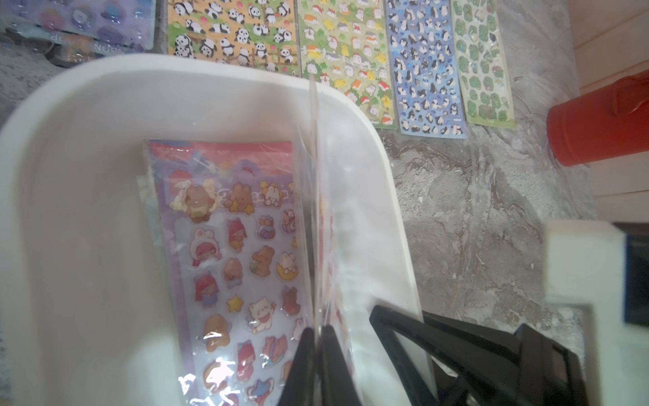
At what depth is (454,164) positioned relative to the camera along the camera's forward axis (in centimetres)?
25.1

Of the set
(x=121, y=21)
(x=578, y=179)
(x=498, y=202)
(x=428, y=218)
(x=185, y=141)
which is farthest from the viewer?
(x=578, y=179)

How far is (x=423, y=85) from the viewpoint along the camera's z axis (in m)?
0.244

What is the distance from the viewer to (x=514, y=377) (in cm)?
10.7

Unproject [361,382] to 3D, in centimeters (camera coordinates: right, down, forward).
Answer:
(3.3, 12.7, 17.5)

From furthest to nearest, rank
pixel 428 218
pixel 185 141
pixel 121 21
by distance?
pixel 428 218 → pixel 121 21 → pixel 185 141

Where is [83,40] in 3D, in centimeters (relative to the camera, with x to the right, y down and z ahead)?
(-14.7, -9.7, 14.2)

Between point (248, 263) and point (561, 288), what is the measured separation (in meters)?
0.144

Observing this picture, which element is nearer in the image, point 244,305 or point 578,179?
point 244,305

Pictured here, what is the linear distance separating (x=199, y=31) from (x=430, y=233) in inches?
10.05

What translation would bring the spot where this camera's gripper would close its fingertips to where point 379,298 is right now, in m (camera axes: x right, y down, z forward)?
(0.042, 0.009, 0.062)

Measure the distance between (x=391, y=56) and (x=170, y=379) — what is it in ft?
1.007

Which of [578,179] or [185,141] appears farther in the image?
[578,179]

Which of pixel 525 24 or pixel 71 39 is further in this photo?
pixel 525 24

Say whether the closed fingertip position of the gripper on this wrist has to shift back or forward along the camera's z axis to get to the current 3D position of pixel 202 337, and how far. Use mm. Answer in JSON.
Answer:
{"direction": "forward", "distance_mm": 30}

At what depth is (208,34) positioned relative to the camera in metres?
0.169

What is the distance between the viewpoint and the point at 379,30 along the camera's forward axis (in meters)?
0.227

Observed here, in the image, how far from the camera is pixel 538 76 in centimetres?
33.0

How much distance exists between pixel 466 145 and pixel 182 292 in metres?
0.300

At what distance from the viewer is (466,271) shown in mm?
243

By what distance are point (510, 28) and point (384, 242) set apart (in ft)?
1.229

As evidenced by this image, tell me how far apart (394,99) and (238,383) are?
25.1 centimetres

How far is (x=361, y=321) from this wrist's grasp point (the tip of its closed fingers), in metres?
0.088

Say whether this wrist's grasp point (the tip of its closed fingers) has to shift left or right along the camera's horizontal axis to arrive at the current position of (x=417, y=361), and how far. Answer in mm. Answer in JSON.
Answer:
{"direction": "right", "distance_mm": 59}

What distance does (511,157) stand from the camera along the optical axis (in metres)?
0.290

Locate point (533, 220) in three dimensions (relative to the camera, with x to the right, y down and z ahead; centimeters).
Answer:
(28.0, 1.6, 29.6)

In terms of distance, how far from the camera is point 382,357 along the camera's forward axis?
6.26 inches
